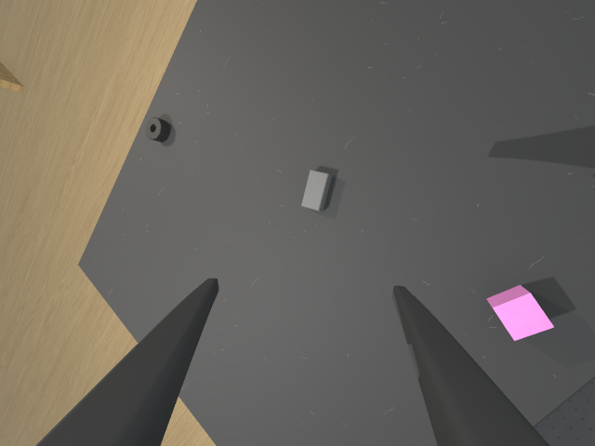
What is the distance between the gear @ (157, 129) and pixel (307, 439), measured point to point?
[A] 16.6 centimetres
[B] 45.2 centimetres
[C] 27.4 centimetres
[B]
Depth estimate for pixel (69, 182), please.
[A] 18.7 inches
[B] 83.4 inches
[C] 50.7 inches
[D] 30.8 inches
[B]
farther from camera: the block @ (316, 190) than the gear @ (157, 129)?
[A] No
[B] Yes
[A]
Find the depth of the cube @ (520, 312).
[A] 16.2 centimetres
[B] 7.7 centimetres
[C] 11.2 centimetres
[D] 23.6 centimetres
[D]
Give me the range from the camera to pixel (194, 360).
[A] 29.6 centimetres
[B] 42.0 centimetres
[B]
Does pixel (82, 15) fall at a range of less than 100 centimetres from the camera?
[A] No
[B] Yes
[A]
